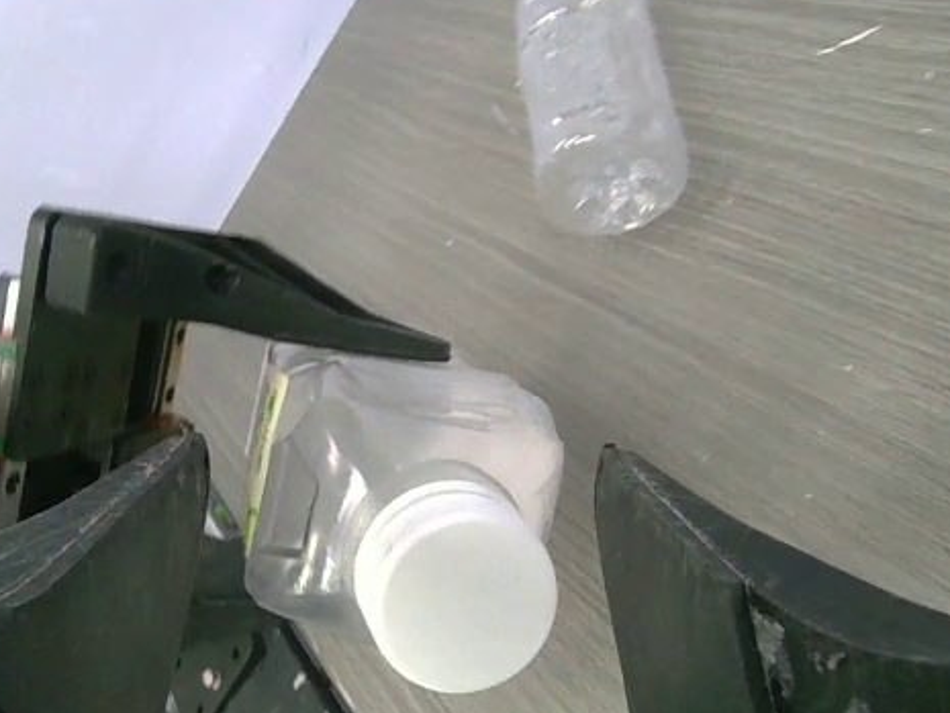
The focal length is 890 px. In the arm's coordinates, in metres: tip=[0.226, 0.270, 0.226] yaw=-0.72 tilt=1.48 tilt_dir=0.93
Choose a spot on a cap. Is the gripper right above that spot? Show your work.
Cap: at (454, 566)
Going straight down, the gripper lands at: (859, 680)
Error right in the image ≈ -0.015 m
Error up in the image ≈ -0.005 m, after correcting for the viewing angle (in raw pixels, the point is above the landing spot)
Image right, in the arm's axes = (cos(yaw), sin(yaw)) = (cos(-0.72), sin(-0.72)) = (0.752, -0.659)
Image up, in the arm's axes = (-sin(yaw), cos(yaw)) = (0.659, 0.752)
Move = error right × image right + error up × image up = -0.015 × (0.752, -0.659) + (-0.005) × (0.659, 0.752) = (-0.015, 0.006) m
New position = tip + move = (0.226, 0.270) + (-0.015, 0.006) = (0.211, 0.276) m
Distance to move = √((-0.015)² + 0.006²) = 0.016 m
Lined up (within 0.02 m)? 0.016 < 0.02, so yes
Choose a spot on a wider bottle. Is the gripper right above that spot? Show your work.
Wider bottle: at (405, 454)
Going straight down, the gripper lands at: (859, 680)
Error right in the image ≈ -0.035 m
Error up in the image ≈ 0.028 m
Image right, in the arm's axes = (cos(yaw), sin(yaw)) = (cos(-0.72), sin(-0.72)) = (0.752, -0.659)
Image up, in the arm's axes = (-sin(yaw), cos(yaw)) = (0.659, 0.752)
Move = error right × image right + error up × image up = -0.035 × (0.752, -0.659) + 0.028 × (0.659, 0.752) = (-0.008, 0.044) m
New position = tip + move = (0.226, 0.270) + (-0.008, 0.044) = (0.218, 0.314) m
Distance to move = √((-0.008)² + 0.044²) = 0.045 m
Lined up (within 0.02 m)? 0.045 ≥ 0.02, so no
